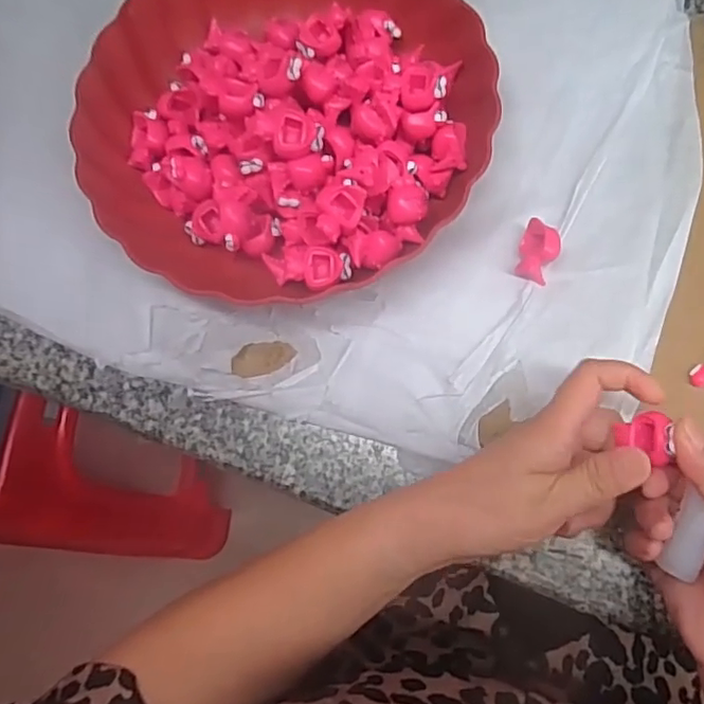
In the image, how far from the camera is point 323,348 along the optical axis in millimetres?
368

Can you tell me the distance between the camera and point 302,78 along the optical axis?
36.8 centimetres

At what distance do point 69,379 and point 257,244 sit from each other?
0.472 feet

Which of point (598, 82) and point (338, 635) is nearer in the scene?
point (338, 635)

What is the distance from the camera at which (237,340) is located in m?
0.378

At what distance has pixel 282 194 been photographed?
13.98 inches

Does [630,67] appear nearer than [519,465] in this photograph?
No

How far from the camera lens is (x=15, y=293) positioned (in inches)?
16.25

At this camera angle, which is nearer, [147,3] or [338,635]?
[338,635]

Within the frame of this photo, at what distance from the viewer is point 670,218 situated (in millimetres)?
343

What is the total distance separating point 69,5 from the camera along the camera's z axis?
46.4 cm

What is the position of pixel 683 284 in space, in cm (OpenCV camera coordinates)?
(20.0, -4.1, 33.5)

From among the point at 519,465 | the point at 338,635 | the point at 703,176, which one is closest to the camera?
the point at 519,465

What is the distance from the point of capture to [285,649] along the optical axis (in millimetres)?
303

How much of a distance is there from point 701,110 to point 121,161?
0.364 m

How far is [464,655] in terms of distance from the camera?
389 mm

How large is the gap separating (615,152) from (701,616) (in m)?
0.267

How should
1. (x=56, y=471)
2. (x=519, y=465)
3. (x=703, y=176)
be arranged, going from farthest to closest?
(x=56, y=471) > (x=703, y=176) > (x=519, y=465)

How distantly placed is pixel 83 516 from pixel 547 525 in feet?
2.336

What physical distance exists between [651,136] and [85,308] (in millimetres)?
367

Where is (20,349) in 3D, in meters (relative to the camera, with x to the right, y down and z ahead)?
(-0.198, -0.002, 0.413)

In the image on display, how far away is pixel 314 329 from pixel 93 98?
19.2 cm

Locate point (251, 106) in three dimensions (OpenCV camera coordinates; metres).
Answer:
(-0.055, -0.146, 0.372)
